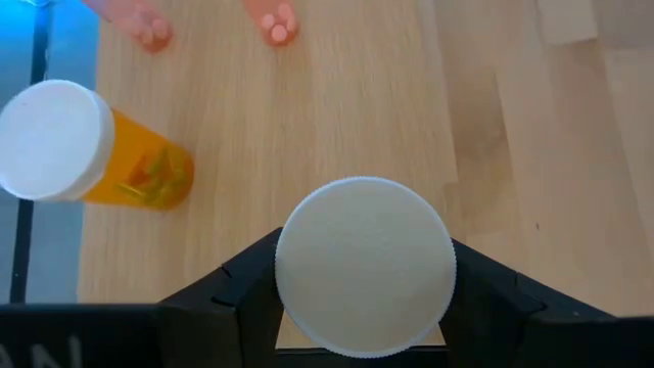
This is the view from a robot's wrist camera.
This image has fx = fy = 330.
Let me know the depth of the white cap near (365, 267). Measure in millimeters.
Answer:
87 millimeters.
